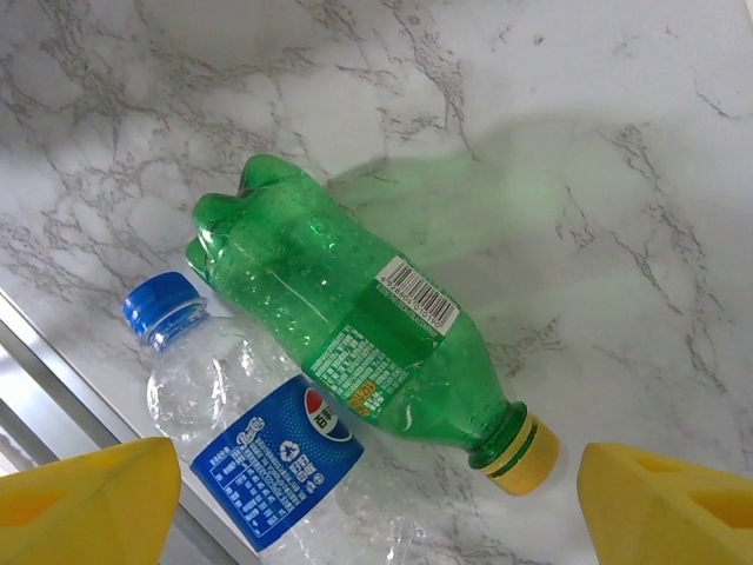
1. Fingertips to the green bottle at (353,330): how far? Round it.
7 centimeters
